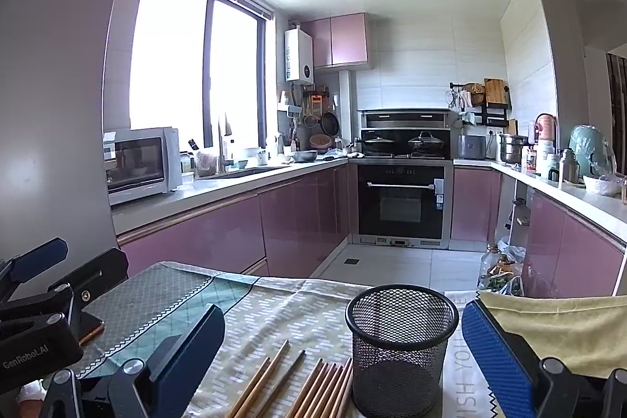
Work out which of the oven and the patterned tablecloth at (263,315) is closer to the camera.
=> the patterned tablecloth
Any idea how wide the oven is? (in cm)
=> about 87 cm
